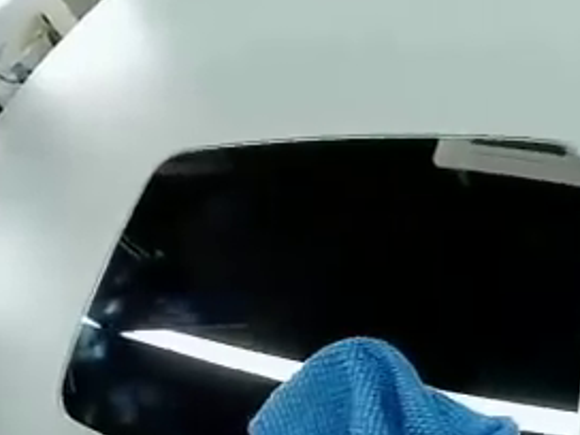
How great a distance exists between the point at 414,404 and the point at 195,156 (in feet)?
0.648

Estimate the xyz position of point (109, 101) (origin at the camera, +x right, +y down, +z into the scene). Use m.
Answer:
(-0.165, -0.110, 0.378)

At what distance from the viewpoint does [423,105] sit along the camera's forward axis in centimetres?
21.6

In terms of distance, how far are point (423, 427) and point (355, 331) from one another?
0.197ft

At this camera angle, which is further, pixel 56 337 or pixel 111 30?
pixel 111 30

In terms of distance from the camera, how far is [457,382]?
128 mm

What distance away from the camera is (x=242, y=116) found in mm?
269

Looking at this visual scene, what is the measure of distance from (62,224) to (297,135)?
17.9 cm

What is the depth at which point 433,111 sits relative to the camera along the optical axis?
0.690 ft

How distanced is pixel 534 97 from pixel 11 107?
0.674 metres

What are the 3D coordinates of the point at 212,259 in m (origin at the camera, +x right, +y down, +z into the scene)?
(-0.036, 0.018, 0.203)

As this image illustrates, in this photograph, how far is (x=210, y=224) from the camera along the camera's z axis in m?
0.218

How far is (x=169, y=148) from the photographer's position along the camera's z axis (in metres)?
0.282

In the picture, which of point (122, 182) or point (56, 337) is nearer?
point (56, 337)

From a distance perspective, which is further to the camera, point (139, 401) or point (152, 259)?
point (152, 259)

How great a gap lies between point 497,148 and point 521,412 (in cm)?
11.3

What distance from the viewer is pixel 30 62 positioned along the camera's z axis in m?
4.145

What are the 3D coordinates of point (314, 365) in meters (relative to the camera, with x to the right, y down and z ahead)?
(0.006, 0.040, 0.117)

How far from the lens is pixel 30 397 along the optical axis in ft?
0.698

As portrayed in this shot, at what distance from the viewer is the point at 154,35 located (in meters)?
0.441

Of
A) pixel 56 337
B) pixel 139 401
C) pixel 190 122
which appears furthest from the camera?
pixel 190 122

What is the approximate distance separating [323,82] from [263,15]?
0.140 m

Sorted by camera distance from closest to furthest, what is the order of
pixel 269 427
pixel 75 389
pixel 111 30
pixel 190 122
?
pixel 269 427, pixel 75 389, pixel 190 122, pixel 111 30
